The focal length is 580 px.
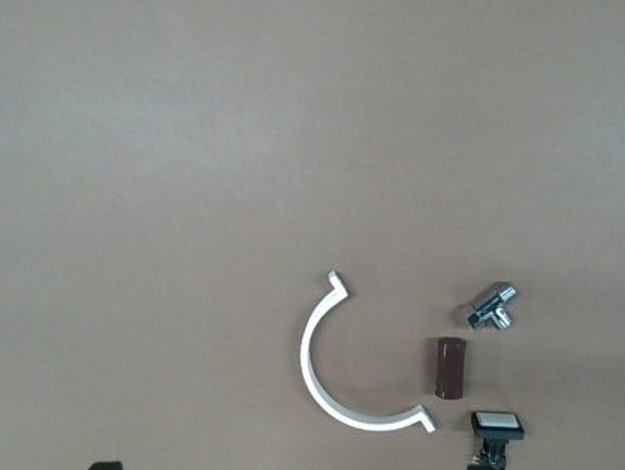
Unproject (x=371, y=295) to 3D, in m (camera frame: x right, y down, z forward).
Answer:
(0.063, 0.065, 0.610)

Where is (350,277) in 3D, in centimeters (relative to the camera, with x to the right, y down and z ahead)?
(4.1, 4.6, 61.0)

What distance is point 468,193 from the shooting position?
1.947ft

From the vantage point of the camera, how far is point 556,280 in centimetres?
59.2

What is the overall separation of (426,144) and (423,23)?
118 millimetres

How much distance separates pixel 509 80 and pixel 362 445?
41.2 cm

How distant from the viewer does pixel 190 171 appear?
616 millimetres

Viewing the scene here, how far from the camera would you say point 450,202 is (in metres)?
0.596

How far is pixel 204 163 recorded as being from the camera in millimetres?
614

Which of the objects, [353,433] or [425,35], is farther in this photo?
[353,433]

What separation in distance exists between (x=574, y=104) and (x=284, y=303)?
35.7 cm

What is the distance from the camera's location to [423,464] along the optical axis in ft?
2.031

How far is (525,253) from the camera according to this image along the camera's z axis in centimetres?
59.3

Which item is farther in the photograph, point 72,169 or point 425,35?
point 72,169

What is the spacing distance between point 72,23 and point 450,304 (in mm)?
486

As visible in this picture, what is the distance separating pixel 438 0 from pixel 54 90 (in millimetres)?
402

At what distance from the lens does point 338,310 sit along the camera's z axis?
0.614m

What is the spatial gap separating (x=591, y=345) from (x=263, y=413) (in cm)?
36.0

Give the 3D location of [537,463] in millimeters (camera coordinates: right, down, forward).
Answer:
(247, 250, 608)

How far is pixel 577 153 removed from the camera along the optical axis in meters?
0.581

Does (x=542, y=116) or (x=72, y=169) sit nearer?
(x=542, y=116)
